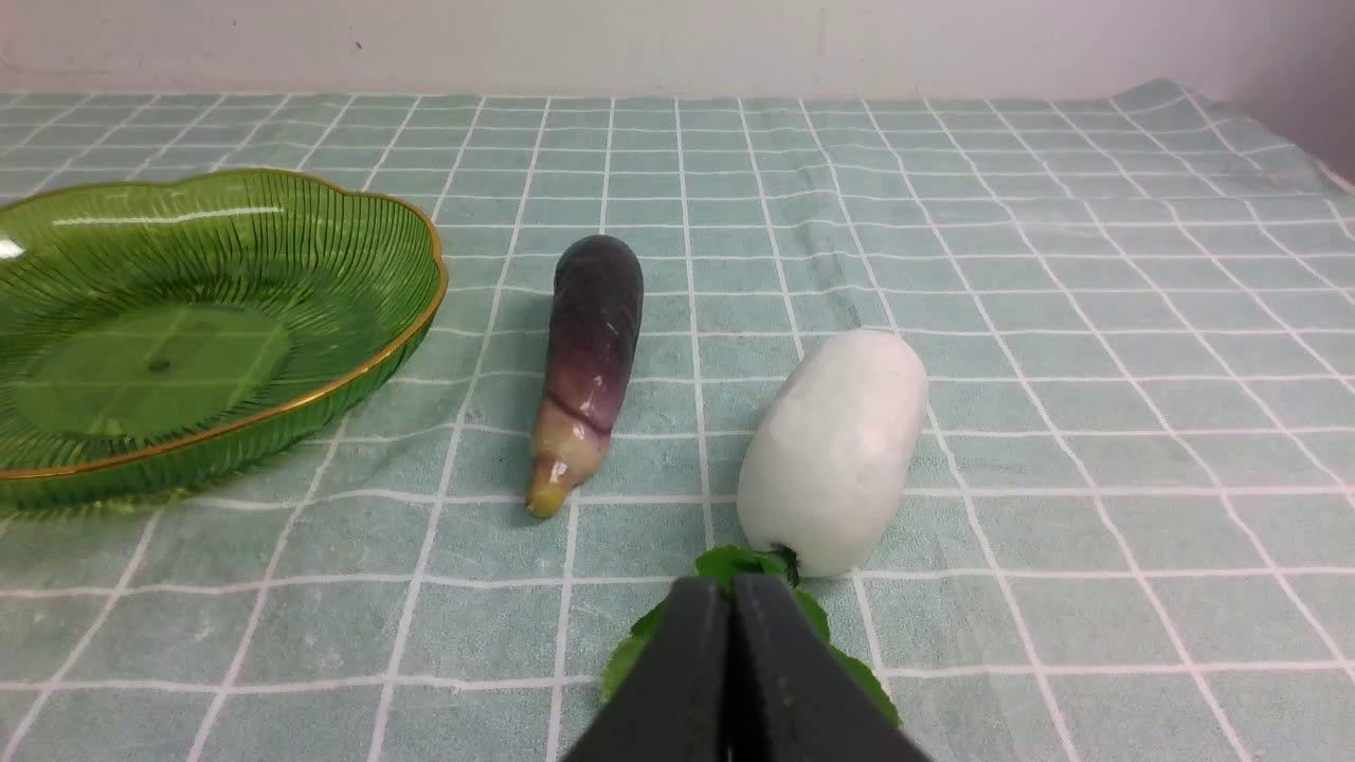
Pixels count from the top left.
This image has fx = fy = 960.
the tan-tipped eggplant located at (589, 365) - width: 3.3 centimeters
estimated 3D distance, the tan-tipped eggplant located at (589, 365) to the green plate located at (180, 329): 20.9 centimeters
the green plate located at (180, 329) camera range: 44.2 centimeters
